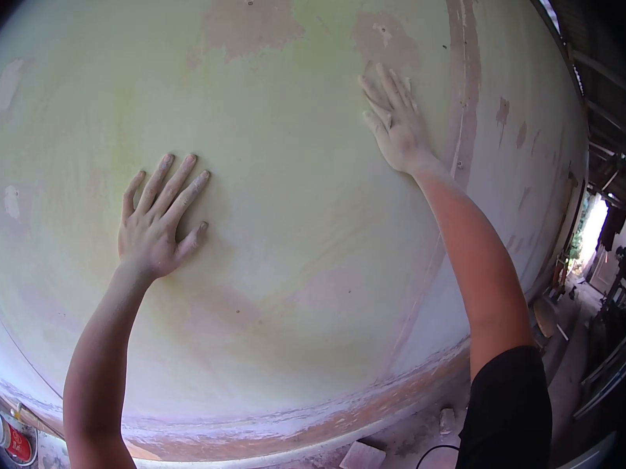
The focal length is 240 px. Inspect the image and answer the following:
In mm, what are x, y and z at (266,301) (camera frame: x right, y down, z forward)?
(-84, 121, 419)

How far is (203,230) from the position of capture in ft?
1.034

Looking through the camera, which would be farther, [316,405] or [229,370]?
[316,405]

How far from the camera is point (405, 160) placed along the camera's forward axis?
34.7cm

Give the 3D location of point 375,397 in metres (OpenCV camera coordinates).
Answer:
(0.296, 0.748, 0.897)

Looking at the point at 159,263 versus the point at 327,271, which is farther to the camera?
the point at 327,271

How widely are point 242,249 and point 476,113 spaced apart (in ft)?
1.961

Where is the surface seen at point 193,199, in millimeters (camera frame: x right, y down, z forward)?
(-153, -46, 282)

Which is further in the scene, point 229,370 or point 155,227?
point 229,370

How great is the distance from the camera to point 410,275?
0.544m

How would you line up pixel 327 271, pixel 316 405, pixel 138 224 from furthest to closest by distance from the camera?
pixel 316 405 → pixel 327 271 → pixel 138 224

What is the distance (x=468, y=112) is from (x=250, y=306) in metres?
0.620

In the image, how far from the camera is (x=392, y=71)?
0.309m

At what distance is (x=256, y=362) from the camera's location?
483 mm

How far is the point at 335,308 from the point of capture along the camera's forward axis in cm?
49.4

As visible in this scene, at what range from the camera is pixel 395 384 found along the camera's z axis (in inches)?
35.80

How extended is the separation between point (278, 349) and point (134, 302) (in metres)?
0.336

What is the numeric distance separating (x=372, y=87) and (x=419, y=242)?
0.340 m

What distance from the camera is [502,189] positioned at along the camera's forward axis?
0.638 metres

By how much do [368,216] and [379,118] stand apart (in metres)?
0.173

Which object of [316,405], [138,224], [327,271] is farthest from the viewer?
[316,405]

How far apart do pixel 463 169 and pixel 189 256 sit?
22.98 inches

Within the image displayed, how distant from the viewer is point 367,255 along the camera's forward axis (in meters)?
0.461
